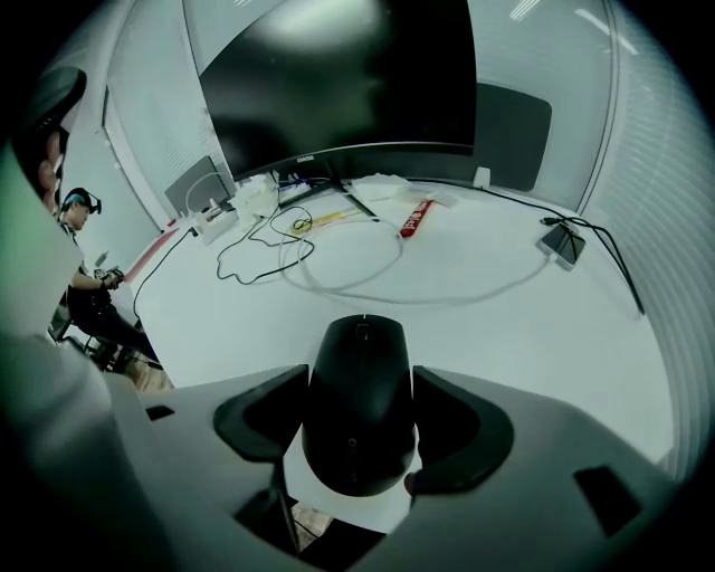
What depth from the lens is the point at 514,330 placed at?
12.7 centimetres

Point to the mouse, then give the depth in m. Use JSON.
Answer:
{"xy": [361, 380], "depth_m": 0.091}

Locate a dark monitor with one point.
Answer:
[334, 79]

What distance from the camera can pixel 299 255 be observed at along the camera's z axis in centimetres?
25.2

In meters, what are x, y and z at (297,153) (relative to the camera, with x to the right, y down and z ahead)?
(-0.131, -0.273, 0.287)

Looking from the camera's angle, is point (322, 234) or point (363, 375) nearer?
point (363, 375)

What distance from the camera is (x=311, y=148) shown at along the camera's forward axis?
10.65 inches

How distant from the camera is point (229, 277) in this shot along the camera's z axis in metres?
0.252

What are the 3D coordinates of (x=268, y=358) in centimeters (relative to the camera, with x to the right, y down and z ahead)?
(-9.3, 7.5, 15.0)

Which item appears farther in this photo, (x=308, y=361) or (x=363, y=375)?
(x=308, y=361)

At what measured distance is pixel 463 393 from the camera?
61mm

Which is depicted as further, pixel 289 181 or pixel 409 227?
pixel 289 181

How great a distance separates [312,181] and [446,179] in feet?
1.217

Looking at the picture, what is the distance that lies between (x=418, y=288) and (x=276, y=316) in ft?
0.540

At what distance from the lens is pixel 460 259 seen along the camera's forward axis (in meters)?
0.196

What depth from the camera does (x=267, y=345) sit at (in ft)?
0.522

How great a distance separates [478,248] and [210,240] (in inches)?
24.42

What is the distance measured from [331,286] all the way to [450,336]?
0.139m

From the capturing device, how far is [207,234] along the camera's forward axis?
1.198 ft
